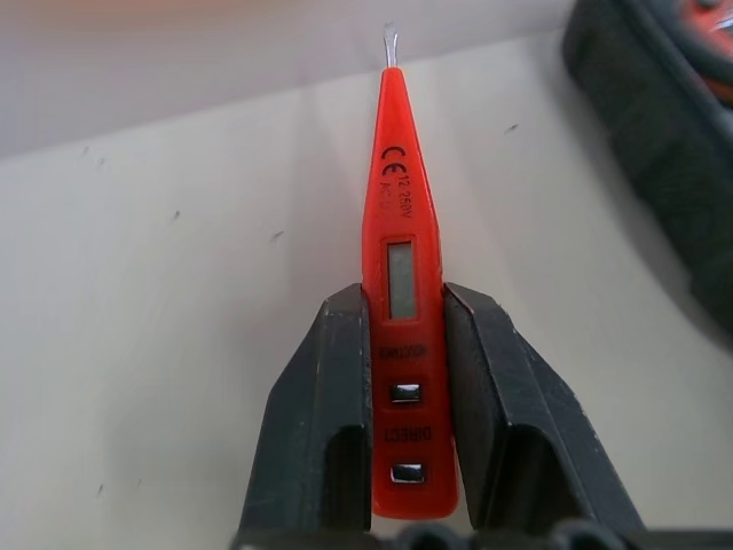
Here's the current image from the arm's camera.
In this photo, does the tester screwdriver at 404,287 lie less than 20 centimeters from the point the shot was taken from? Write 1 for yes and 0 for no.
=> 1
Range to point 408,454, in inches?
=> 3.2 inches
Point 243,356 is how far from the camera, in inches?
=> 3.9 inches
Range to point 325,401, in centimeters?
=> 6.3 centimeters
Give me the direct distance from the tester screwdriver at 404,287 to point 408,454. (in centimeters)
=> 3.1 centimeters
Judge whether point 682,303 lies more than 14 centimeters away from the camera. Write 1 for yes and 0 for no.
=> 0
